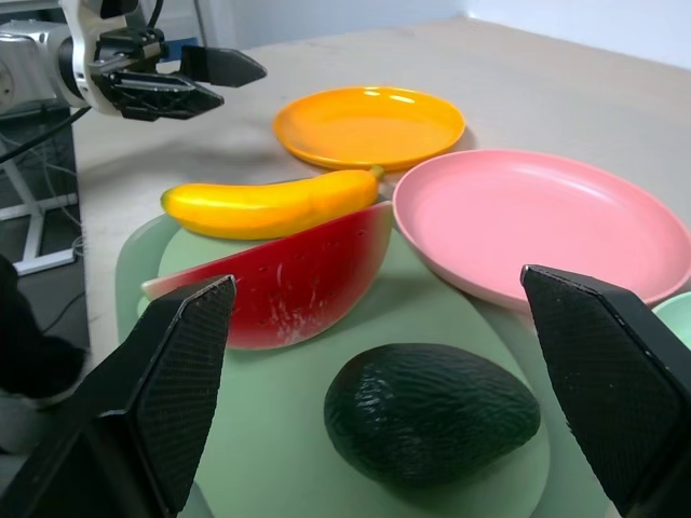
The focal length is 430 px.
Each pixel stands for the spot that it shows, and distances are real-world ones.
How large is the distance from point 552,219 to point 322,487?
257 millimetres

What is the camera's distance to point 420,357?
17.6 cm

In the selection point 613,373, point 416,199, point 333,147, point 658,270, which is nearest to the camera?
point 613,373

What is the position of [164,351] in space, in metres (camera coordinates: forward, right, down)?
(0.065, -0.027, 0.014)

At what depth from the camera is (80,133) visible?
1.599 feet

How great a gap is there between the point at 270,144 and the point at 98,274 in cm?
22.7

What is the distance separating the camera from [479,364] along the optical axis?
7.04 inches

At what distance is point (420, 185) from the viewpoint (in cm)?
35.0

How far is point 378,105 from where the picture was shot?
0.52m

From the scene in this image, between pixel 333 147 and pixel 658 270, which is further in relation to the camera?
pixel 333 147

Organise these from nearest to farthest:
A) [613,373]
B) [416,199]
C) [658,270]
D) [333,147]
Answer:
[613,373]
[658,270]
[416,199]
[333,147]

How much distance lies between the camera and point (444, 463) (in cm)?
15.7

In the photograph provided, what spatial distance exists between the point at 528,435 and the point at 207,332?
0.473 feet

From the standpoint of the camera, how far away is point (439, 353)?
0.592 ft

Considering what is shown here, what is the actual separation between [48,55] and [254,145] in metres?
0.19

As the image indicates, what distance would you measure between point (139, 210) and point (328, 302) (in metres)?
0.21

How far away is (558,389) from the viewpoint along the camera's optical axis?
0.09 m

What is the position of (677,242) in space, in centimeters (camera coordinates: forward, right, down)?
(28.3, 22.8, -1.1)

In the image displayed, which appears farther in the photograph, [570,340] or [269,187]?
[269,187]

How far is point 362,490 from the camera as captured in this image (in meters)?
0.18

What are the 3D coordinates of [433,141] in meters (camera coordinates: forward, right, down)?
(0.441, 0.098, -0.121)

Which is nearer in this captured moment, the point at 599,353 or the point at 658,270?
the point at 599,353

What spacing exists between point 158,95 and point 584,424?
0.29 metres
